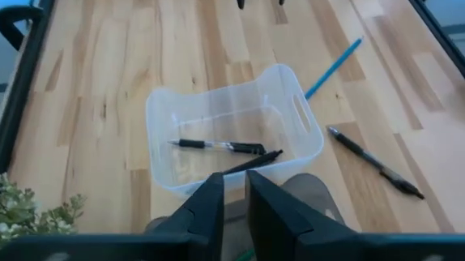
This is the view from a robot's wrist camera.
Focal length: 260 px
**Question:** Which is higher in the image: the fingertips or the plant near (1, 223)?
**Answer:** the fingertips

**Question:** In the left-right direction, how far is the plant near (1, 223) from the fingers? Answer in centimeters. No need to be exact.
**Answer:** 15 centimeters left

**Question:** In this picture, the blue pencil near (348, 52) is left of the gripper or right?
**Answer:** right

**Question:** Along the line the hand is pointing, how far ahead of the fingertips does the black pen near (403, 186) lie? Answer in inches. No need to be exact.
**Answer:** 8 inches

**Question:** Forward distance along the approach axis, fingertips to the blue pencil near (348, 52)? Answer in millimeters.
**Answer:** 376 millimeters

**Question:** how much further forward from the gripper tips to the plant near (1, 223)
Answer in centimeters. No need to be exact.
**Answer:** 5 centimeters

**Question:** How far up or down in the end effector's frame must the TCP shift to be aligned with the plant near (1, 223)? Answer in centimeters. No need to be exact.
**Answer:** 6 centimeters down

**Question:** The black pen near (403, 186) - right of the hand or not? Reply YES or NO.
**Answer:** YES

